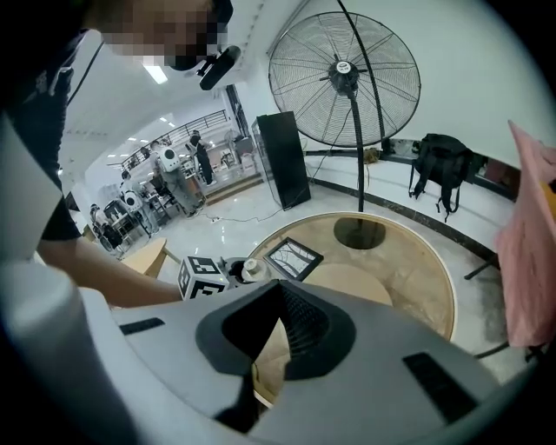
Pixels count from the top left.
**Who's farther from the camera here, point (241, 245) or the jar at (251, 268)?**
Point (241, 245).

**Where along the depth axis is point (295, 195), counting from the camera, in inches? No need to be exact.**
63 in.

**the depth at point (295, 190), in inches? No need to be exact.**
62 in.

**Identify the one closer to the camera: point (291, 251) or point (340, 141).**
Point (291, 251).

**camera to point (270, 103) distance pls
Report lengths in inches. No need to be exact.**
83 in.

